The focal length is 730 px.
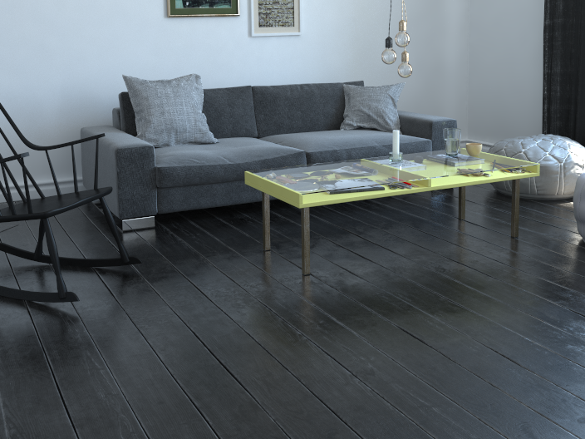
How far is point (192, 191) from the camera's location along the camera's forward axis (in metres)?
4.24

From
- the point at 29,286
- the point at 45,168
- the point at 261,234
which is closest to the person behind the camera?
the point at 29,286

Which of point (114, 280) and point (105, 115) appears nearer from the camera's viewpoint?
point (114, 280)

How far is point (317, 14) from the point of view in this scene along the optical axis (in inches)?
221

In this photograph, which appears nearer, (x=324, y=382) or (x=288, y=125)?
(x=324, y=382)

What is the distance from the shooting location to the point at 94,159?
452 cm

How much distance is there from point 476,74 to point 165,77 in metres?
2.78

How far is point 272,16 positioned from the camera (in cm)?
545

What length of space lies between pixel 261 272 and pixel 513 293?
111cm

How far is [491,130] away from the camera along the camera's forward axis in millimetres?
6262

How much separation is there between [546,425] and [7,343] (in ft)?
6.01

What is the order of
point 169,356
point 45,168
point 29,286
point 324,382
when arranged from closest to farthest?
point 324,382, point 169,356, point 29,286, point 45,168

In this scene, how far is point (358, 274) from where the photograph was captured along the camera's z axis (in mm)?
3386

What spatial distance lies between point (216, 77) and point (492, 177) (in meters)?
2.43

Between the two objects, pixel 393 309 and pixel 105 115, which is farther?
pixel 105 115

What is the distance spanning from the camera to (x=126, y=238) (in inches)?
158

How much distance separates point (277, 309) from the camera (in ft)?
9.81

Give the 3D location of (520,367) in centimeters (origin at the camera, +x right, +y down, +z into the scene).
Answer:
(74, 48, 249)

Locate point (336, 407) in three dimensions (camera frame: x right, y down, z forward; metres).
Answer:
(0.13, 0.55, 2.24)

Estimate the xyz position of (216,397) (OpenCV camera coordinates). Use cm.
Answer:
(-23, 54, 231)

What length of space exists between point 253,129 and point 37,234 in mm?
1691

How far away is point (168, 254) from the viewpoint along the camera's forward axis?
3708mm

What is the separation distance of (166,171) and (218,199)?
380mm
